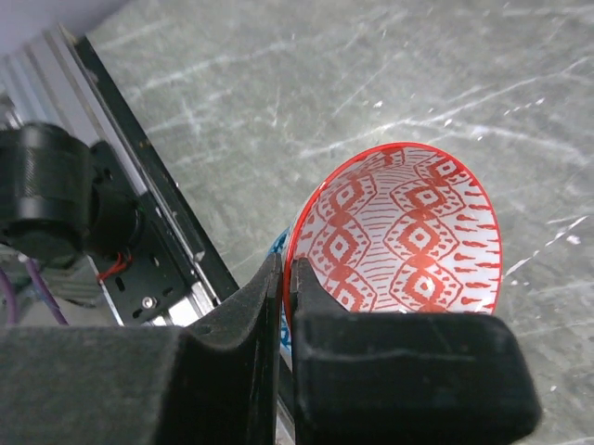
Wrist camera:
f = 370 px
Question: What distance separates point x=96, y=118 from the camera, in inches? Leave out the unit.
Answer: 16.2

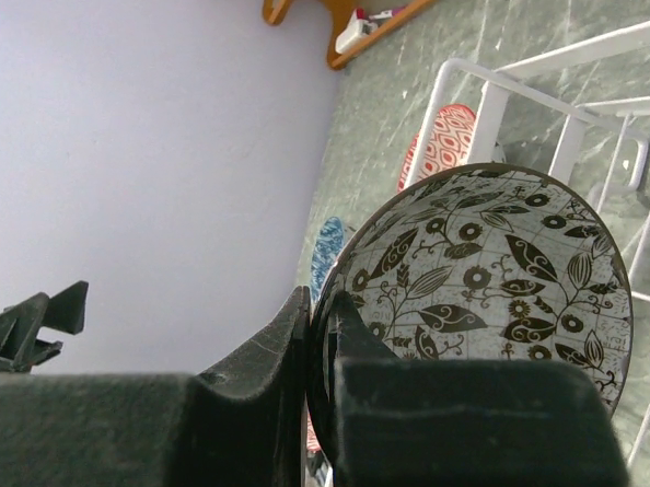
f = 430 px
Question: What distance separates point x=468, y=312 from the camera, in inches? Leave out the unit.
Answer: 6.8

